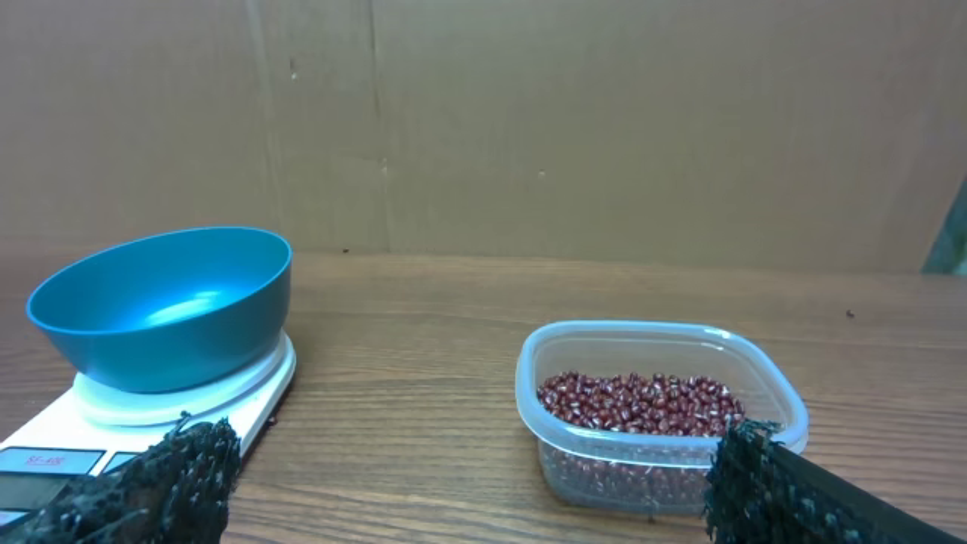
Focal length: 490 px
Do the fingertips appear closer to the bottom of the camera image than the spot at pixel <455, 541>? no
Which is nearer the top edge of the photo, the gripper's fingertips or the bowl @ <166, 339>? the bowl @ <166, 339>
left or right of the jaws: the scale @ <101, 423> left
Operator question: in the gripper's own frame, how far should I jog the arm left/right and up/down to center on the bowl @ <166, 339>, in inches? left by 7.5 inches, then down by 3.6 inches
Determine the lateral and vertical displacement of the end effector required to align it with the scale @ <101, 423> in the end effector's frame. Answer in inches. left by 9.8 inches, then down by 6.1 inches
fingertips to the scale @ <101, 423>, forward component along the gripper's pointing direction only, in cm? about 17.5 centimeters
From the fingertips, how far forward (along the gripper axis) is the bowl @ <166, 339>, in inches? about 7.0 inches
